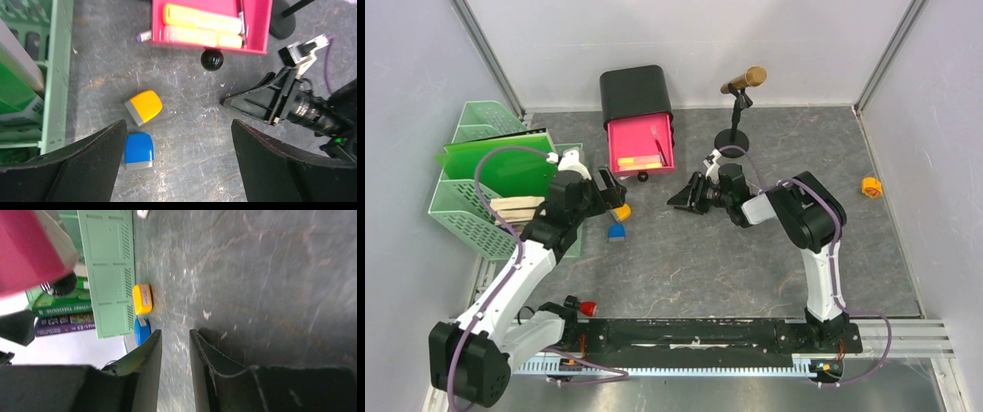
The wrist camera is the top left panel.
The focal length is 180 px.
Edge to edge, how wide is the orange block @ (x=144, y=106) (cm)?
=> 5.2
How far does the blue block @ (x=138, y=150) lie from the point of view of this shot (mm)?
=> 270
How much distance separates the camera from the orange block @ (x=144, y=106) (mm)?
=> 283
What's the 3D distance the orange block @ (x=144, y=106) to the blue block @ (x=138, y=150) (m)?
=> 0.067
